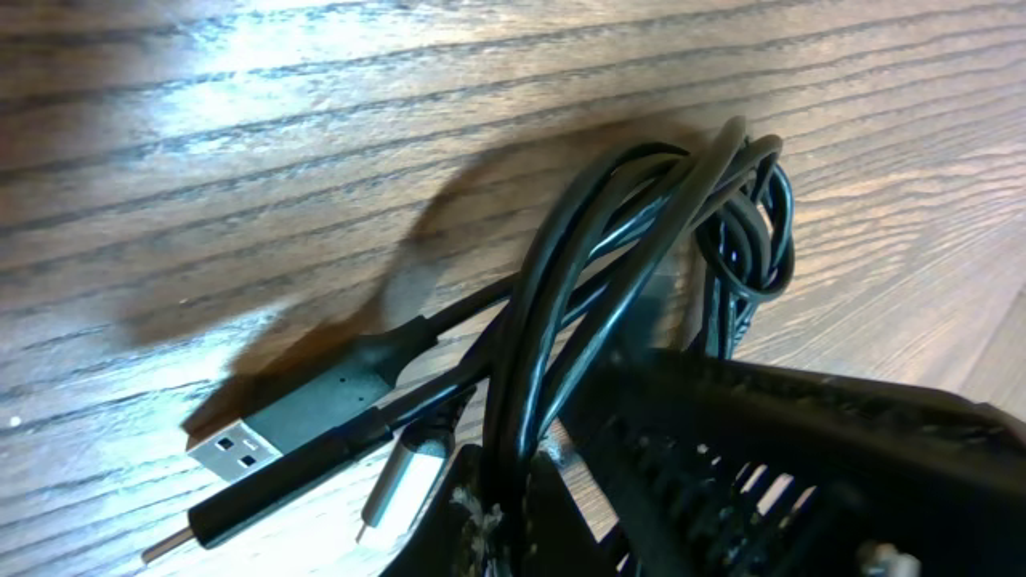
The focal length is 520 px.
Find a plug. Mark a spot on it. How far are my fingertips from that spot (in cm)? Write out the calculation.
Where the fingertips would meet: at (509, 473), depth ≈ 9.5 cm
Plug: at (305, 401), depth ≈ 10.2 cm
Ahead = object depth - fingertip depth = 10.2 - 9.5 = 0.7 cm
Right of the fingertips ≈ -4.0 cm
Down from the fingertips ≈ -1.2 cm
Distance = √(ahead² + right² + down²) = √(0.7² + (-4.0)² + (-1.2)²) = 4.2 cm
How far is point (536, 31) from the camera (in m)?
0.10
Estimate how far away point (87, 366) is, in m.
0.08
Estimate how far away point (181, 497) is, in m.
0.10
